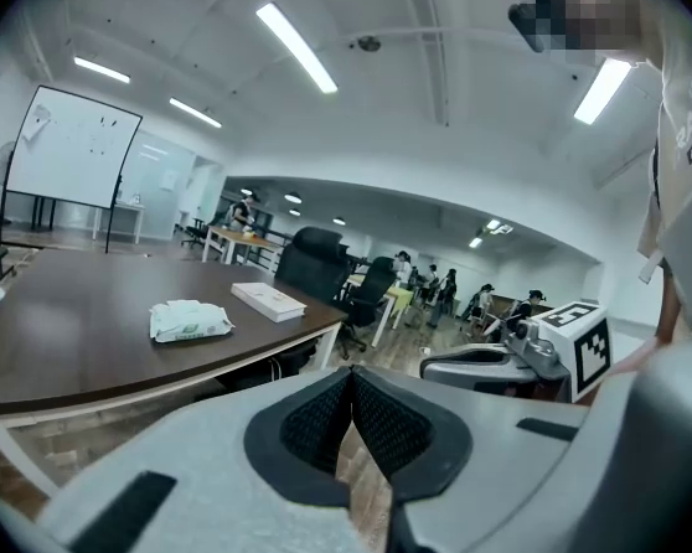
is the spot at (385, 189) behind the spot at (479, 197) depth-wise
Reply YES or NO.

YES

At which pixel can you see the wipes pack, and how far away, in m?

(189, 321), 0.35 meters

